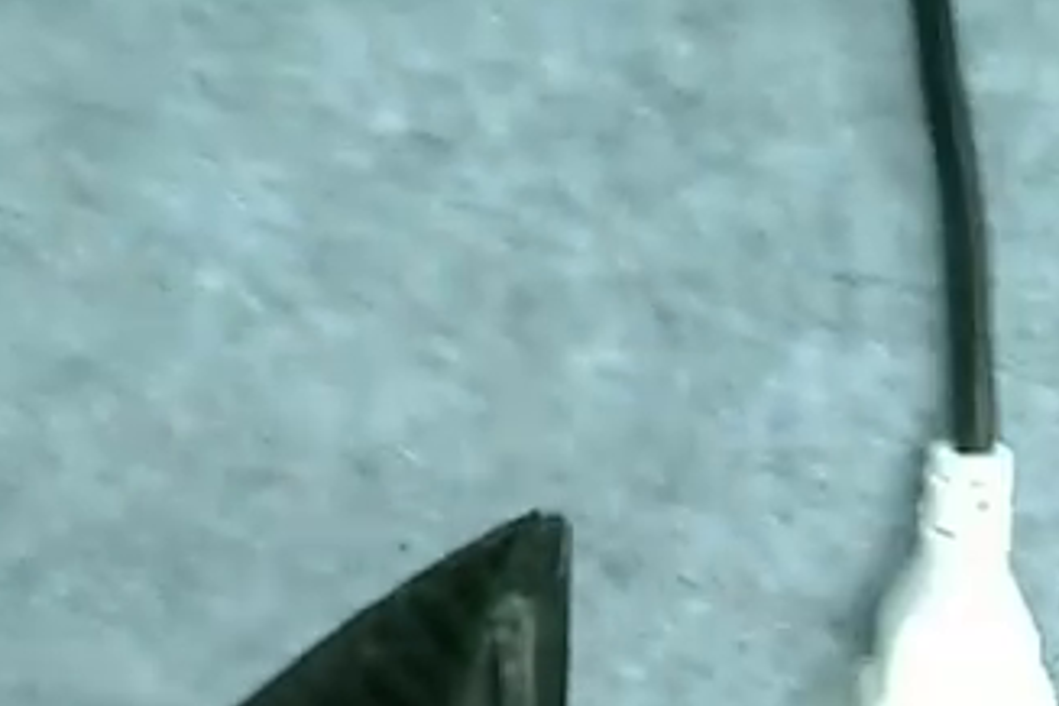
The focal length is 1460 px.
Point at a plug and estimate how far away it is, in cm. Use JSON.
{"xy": [956, 668], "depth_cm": 18.8}
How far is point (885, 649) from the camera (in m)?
0.19
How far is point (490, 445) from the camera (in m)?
0.18
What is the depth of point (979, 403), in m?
0.18
